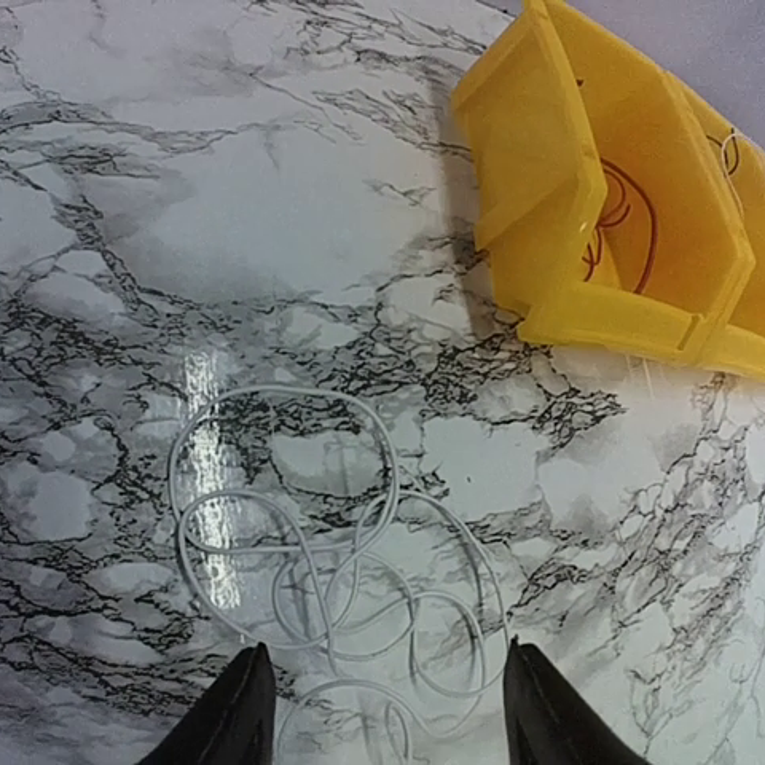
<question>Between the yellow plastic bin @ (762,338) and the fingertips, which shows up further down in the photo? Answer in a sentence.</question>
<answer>The fingertips are further down in the photo.</answer>
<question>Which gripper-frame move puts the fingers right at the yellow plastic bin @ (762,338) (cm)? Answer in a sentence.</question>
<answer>It needs 23.6 cm to the right, 0.2 cm up and 20.7 cm forward.</answer>
